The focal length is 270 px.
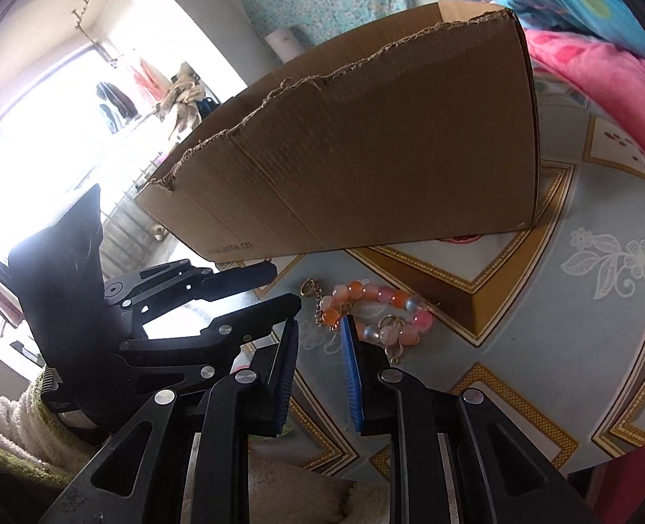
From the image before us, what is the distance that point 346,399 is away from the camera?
123mm

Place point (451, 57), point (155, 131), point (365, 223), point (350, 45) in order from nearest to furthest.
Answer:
point (451, 57) < point (365, 223) < point (350, 45) < point (155, 131)

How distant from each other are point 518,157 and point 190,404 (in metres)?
0.160

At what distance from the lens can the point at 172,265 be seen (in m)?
0.182

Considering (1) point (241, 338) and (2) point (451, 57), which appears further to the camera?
(1) point (241, 338)

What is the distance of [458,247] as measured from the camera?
0.139m

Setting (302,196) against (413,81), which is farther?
(302,196)

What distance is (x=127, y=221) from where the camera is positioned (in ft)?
6.724

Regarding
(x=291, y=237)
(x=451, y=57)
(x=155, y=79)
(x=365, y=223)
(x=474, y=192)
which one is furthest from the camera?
(x=155, y=79)

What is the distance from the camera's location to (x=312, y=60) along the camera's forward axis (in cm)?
25.4

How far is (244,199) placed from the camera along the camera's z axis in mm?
164

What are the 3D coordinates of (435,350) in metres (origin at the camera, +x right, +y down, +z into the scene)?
(0.054, 0.043, 0.115)

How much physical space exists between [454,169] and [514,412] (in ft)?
0.364

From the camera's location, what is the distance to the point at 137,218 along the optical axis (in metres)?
2.136

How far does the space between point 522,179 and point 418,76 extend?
0.224 feet

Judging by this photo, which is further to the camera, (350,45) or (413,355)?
(350,45)

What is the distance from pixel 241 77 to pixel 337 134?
75.99 inches

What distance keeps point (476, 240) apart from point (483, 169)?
4.9cm

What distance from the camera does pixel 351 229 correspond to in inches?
6.45

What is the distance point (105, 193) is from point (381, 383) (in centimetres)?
280.0

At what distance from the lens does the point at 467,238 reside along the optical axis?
0.138 m

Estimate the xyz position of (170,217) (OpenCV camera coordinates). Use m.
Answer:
(-0.139, -0.041, 0.213)

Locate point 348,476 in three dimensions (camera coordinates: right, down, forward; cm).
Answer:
(1.3, 10.4, 9.7)
